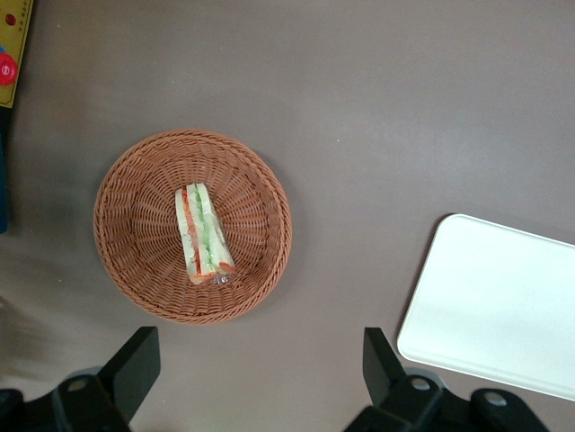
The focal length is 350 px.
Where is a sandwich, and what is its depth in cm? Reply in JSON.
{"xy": [204, 236], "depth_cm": 47.5}
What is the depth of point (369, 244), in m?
0.575
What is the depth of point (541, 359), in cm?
61.2
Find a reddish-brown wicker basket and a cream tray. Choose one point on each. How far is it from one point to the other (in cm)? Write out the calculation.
Reddish-brown wicker basket: at (261, 180), depth ~ 50.3 cm
Cream tray: at (503, 307), depth ~ 59.3 cm
Gap in the image plane ~ 45.6 cm
Depth gap = 59.3 - 50.3 = 9.0 cm
Distance = sqrt(gap in the image plane**2 + depth gap**2) = sqrt(45.6**2 + 9.0**2) = 46.5 cm
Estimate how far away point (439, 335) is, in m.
0.601
